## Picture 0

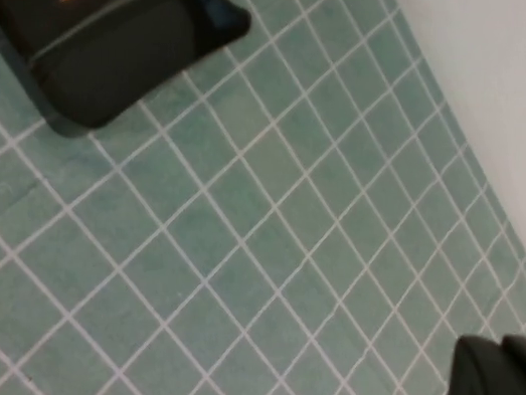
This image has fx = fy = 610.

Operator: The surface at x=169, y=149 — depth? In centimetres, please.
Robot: 41.1 cm
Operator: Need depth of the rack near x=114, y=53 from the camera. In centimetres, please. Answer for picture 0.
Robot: 39.4 cm
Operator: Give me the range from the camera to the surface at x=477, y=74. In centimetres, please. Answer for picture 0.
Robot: 57.5 cm
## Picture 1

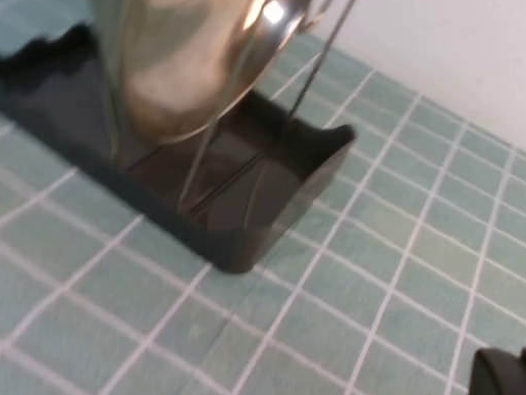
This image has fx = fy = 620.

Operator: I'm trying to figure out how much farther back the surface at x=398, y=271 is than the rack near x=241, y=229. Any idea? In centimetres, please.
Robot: 7.6 cm
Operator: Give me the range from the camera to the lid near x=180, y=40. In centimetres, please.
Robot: 30.5 cm
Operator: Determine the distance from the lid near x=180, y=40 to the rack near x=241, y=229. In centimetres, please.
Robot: 9.8 cm
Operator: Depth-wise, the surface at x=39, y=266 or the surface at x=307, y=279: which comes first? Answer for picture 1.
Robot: the surface at x=39, y=266
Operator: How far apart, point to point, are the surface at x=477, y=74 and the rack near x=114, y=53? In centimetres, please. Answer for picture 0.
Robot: 34.5 cm
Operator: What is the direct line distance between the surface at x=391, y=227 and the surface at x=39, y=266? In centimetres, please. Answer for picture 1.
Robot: 23.4 cm
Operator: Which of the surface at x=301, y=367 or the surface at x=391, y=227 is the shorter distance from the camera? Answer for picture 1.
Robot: the surface at x=301, y=367
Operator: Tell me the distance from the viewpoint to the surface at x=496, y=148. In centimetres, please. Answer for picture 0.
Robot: 61.4 cm
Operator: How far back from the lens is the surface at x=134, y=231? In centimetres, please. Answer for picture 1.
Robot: 34.6 cm
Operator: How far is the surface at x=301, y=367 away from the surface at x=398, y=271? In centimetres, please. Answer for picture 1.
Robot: 11.3 cm
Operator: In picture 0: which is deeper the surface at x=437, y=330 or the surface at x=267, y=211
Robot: the surface at x=437, y=330
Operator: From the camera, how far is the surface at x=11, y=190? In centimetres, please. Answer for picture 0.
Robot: 34.7 cm
